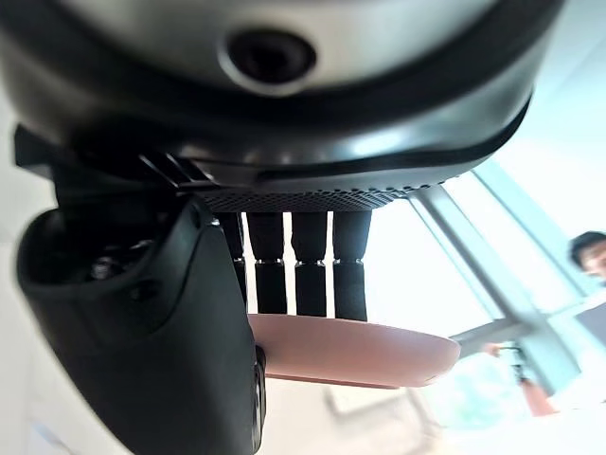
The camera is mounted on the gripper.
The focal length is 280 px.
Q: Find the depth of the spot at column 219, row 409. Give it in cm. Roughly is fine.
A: Roughly 7 cm
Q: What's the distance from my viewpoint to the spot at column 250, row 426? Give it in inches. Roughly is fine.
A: Roughly 3 in
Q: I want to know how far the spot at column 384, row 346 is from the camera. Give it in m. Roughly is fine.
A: Roughly 0.12 m
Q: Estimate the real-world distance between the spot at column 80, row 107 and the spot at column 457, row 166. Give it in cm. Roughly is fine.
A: Roughly 7 cm
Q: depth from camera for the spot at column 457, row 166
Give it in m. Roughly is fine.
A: Roughly 0.06 m
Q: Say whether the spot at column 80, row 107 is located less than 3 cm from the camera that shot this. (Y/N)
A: N
